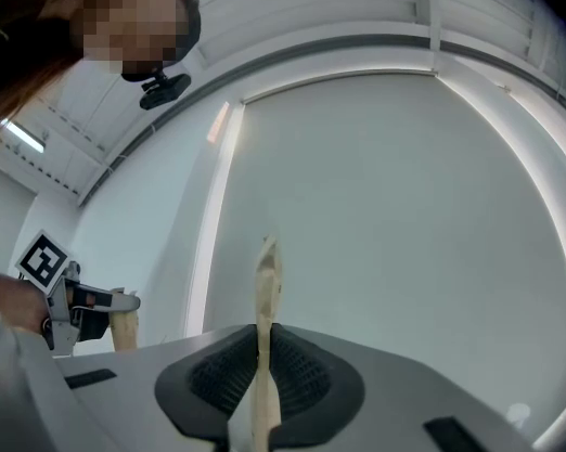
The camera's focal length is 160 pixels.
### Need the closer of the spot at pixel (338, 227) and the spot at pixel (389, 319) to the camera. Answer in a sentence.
In this photo, of the spot at pixel (338, 227) and the spot at pixel (389, 319), the one closer to the camera is the spot at pixel (389, 319).

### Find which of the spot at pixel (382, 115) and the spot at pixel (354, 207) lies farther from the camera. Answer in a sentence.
Of the spot at pixel (382, 115) and the spot at pixel (354, 207), the one farther from the camera is the spot at pixel (382, 115).

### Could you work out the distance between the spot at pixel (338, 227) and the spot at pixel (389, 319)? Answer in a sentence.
The 3D distance between the spot at pixel (338, 227) and the spot at pixel (389, 319) comes to 27.3 cm.

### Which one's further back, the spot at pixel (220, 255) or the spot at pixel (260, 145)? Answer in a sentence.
Of the spot at pixel (220, 255) and the spot at pixel (260, 145), the camera is farther from the spot at pixel (260, 145).

